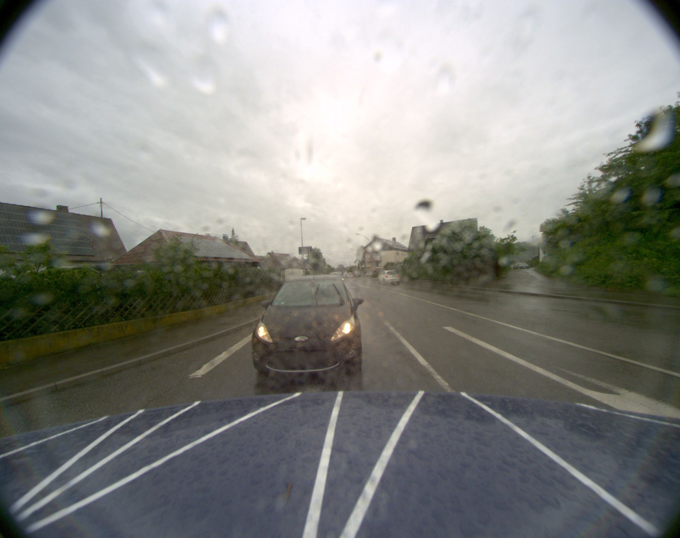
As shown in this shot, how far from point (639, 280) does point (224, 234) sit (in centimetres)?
5529

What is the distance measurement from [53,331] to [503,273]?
29.5 meters

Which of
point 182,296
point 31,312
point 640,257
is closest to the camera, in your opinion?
point 31,312

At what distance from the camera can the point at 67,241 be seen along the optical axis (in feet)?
69.0

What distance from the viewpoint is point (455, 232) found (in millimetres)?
20831

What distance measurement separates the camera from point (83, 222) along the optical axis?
23418 millimetres

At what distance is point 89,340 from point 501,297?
15.7 meters

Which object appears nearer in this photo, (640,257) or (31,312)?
(31,312)

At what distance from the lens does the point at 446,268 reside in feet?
74.0

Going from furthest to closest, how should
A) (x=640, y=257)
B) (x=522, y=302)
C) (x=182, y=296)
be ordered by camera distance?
(x=640, y=257), (x=522, y=302), (x=182, y=296)

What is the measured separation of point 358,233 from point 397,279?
30.3m

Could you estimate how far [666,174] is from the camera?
9986 millimetres

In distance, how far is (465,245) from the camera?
20173mm

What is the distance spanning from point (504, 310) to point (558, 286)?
28.3 ft

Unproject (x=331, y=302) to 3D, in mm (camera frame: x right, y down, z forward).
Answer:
(-214, 668, 5161)

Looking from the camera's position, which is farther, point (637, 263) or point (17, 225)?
point (17, 225)

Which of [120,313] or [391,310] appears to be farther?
[391,310]

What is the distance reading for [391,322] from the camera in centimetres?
744

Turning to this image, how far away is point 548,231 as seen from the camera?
2207cm

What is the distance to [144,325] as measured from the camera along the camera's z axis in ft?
20.9

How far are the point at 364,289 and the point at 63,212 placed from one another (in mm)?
29286

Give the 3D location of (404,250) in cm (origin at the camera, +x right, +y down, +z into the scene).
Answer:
(1960, -662, 7387)

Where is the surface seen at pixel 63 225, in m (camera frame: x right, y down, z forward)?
(-25.34, -4.21, 21.77)
